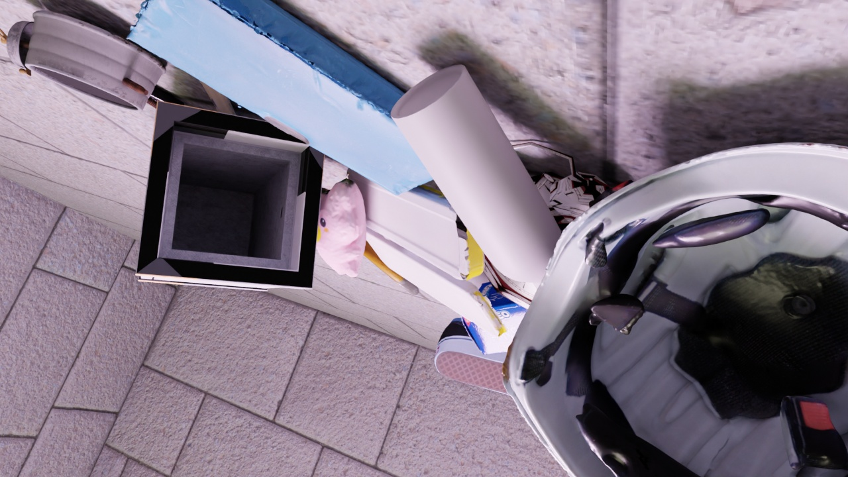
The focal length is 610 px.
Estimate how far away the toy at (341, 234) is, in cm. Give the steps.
Edge pixels: (347, 178), (339, 274)
True span ≈ 9.3 cm
Span in the image = √((347 − 339)² + (274 − 178)²) = 96 px
Distance = focal length × true span / span in the image = 610 × 9.3 / 96 = 59.1 cm
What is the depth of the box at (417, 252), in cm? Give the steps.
Edge pixels: (348, 170), (502, 333)
True span ≈ 20.2 cm
Span in the image = √((502 − 348)² + (333 − 170)²) = 224 px
Distance = focal length × true span / span in the image = 610 × 20.2 / 224 = 55.0 cm
